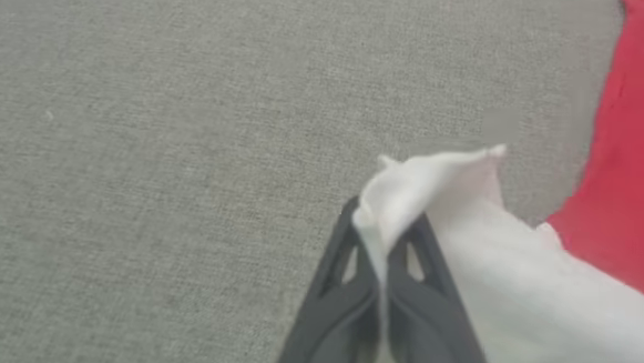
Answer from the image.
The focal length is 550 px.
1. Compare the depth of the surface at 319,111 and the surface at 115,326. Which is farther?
The surface at 319,111 is more distant.
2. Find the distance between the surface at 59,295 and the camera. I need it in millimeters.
Somewhere near 189 mm.
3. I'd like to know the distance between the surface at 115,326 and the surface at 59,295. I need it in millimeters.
approx 23 mm
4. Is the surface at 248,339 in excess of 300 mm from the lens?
no
